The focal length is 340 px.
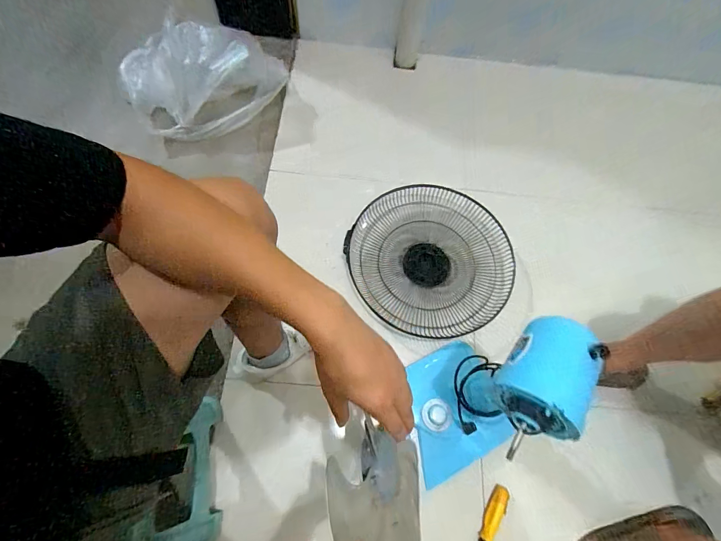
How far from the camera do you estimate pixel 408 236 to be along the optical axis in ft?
3.12

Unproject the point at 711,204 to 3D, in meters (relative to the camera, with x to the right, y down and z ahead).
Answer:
(0.968, -0.181, 0.949)

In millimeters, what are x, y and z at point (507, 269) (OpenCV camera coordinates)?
(392, -3, 918)

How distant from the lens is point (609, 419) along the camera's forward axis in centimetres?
86.8

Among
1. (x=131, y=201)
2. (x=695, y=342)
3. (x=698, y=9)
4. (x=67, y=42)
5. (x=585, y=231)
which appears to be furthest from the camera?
(x=585, y=231)

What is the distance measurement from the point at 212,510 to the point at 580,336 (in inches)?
29.56

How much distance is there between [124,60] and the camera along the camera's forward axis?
923mm

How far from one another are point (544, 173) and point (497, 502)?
90.6 cm

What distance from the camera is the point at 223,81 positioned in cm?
103.1

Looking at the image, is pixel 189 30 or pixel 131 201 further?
pixel 189 30

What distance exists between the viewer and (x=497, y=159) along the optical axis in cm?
112.3

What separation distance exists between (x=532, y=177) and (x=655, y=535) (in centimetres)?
90.1

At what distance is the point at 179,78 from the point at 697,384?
1.63 meters

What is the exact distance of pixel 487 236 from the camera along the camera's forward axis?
3.245ft

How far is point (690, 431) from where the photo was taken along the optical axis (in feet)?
2.92

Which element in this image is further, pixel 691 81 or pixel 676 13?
pixel 691 81

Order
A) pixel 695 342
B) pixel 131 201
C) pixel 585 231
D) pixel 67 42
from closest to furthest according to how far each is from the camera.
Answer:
pixel 131 201, pixel 695 342, pixel 67 42, pixel 585 231

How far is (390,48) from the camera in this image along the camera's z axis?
1264 millimetres

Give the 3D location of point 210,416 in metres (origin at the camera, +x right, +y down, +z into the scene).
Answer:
(-0.323, 0.313, 0.739)

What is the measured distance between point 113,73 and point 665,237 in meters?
1.64

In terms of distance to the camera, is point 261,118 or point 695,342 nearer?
point 695,342

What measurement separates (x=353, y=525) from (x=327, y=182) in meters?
0.87

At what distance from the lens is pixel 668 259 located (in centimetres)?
101.1
